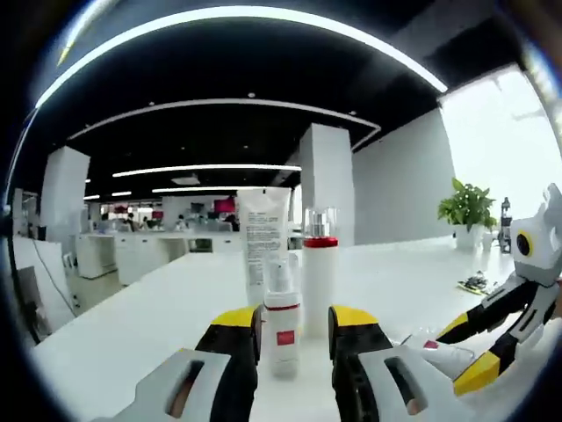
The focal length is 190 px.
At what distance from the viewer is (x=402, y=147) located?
253.9cm

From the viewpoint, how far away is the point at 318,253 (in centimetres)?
20.8

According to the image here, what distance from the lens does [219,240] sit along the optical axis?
2167mm

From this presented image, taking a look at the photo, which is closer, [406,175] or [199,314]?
[199,314]

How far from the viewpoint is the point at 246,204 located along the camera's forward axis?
0.664ft

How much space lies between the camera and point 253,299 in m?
0.195

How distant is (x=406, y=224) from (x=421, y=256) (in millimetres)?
2340

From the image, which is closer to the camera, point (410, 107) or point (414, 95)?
point (414, 95)

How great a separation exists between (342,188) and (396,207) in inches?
40.94

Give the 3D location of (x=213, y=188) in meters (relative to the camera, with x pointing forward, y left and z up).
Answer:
(4.827, 2.118, 0.937)

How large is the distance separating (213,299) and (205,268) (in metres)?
0.271

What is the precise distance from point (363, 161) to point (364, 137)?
532 mm

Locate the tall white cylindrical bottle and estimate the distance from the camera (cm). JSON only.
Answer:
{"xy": [319, 281], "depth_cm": 20.8}

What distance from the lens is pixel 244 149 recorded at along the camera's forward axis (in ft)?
12.817

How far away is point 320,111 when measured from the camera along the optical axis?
101.80 inches

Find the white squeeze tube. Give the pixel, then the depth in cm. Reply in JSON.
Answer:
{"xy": [262, 237], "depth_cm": 20.1}

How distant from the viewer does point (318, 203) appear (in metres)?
2.632

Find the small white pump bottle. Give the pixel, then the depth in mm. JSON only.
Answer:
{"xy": [282, 327], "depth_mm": 133}

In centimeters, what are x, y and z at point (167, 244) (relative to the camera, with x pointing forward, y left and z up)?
(209.2, 164.0, -30.0)

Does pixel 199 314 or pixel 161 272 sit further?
pixel 161 272
